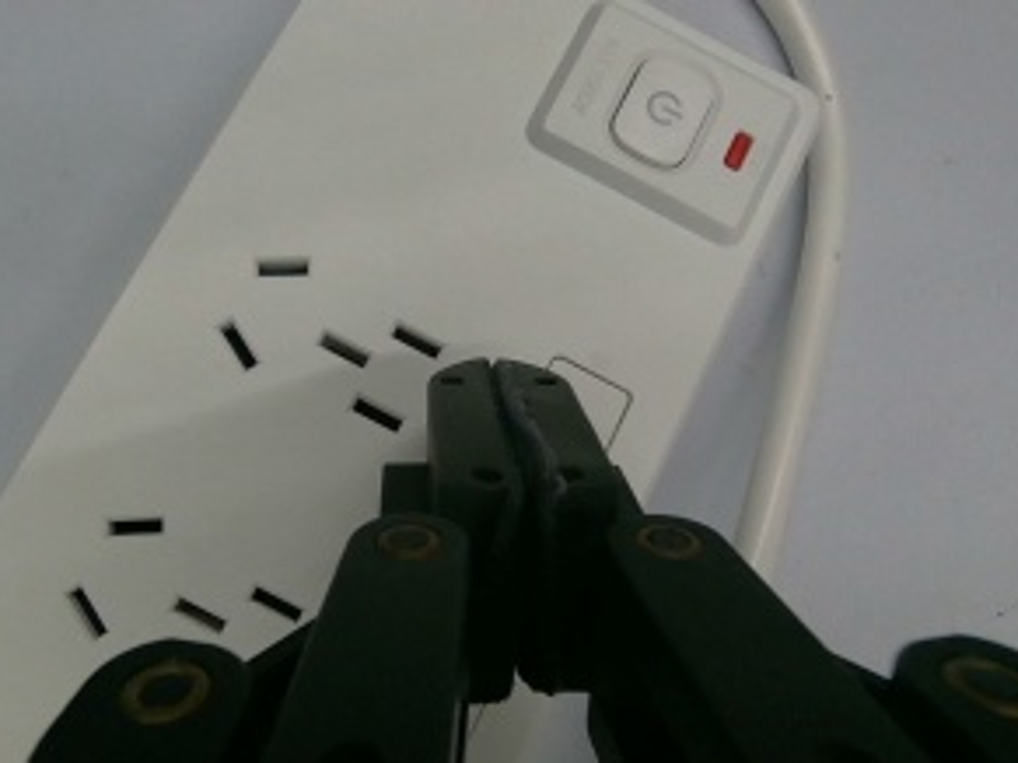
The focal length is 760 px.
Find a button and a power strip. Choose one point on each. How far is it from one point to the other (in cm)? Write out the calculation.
Button: at (669, 96), depth ≈ 12.1 cm
Power strip: at (495, 180), depth ≈ 11.9 cm
Difference across the image ≈ 3.1 cm
Depth difference = 12.1 − 11.9 = 0.2 cm
Distance = √(difference across the image² + depth difference²) = √(3.1² + 0.2²) = 3.1 cm
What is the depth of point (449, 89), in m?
0.12
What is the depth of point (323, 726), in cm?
5.2
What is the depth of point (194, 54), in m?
0.14
